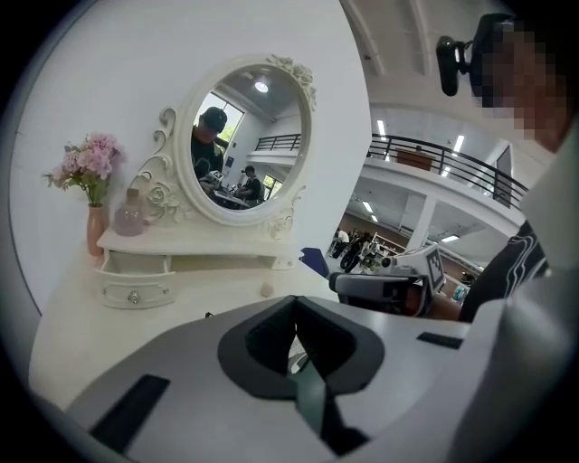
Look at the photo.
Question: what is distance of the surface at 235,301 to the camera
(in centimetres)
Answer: 33.5

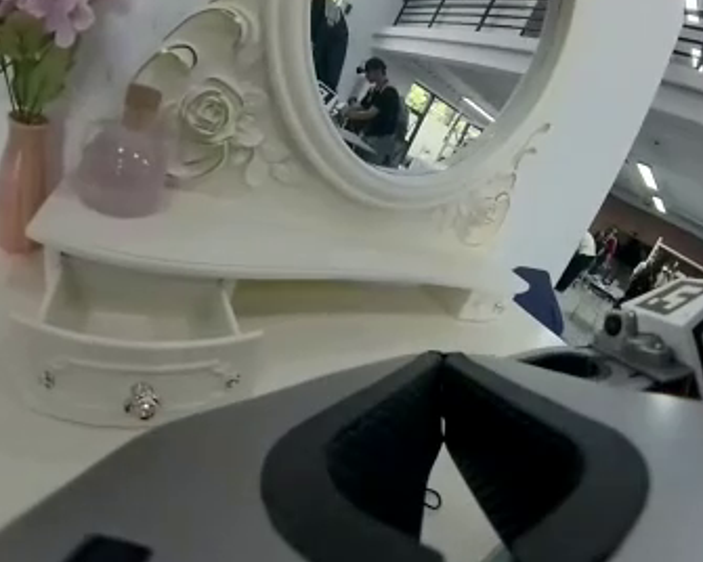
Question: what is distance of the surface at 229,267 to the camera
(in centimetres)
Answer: 28.4

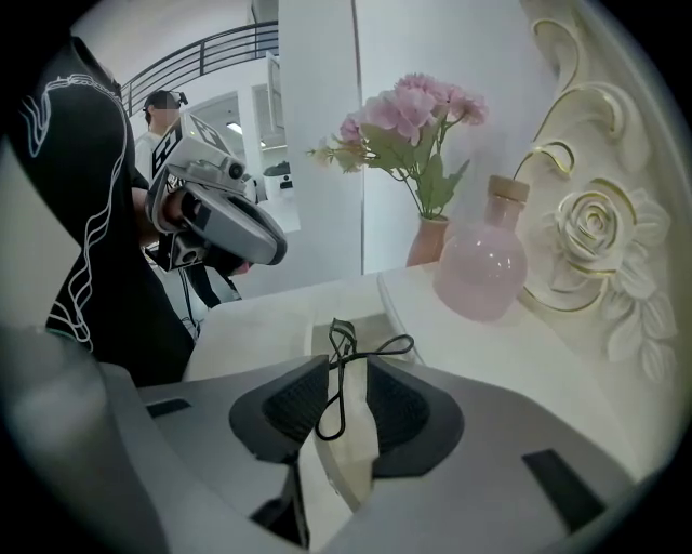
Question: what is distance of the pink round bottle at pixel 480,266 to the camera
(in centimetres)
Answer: 10.2

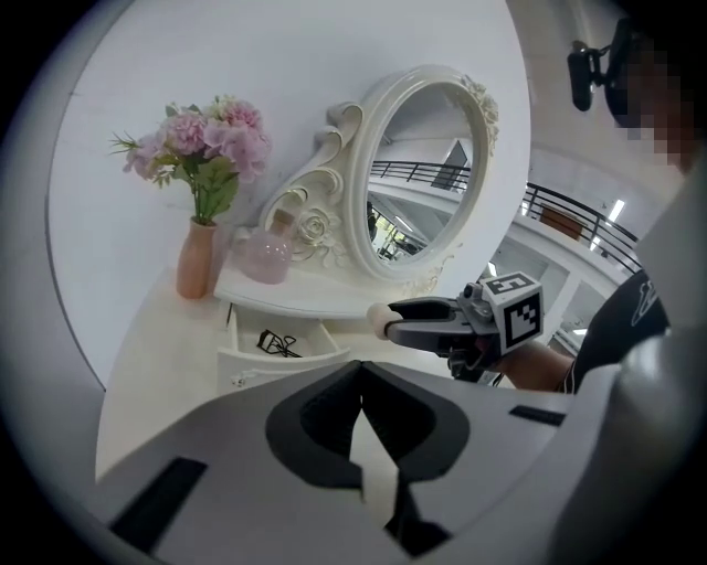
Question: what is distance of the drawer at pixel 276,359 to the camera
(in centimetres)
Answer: 15.9

